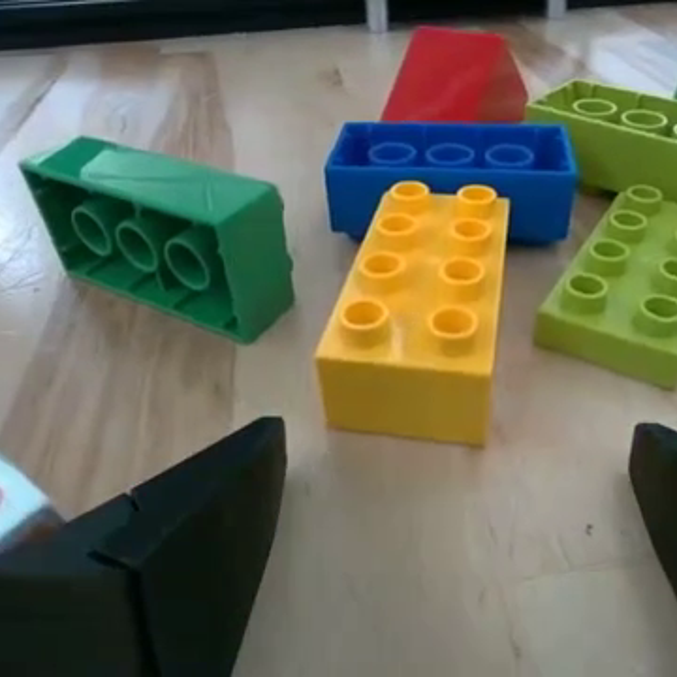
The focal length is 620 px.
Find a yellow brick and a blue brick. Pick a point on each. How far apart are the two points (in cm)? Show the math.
Yellow brick: at (412, 309), depth ≈ 11.5 cm
Blue brick: at (448, 173), depth ≈ 14.9 cm
Gap in the image plane ≈ 3.6 cm
Depth gap = 14.9 − 11.5 = 3.4 cm
Straight-line distance = √(gap in the image plane² + depth gap²) = √(3.6² + 3.4²) = 5.0 cm
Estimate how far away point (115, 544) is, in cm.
6.3
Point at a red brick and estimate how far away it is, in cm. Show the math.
Pixel: (456, 79)
Edges: (397, 74), (519, 74)
Size in the image = 519 − 397 = 122 px
Actual size ≈ 4.1 cm
Depth = focal length × actual size / size in the image = 620 × 4.1 / 122 = 20.8 cm
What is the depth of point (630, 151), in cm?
16.8
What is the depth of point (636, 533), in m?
0.100
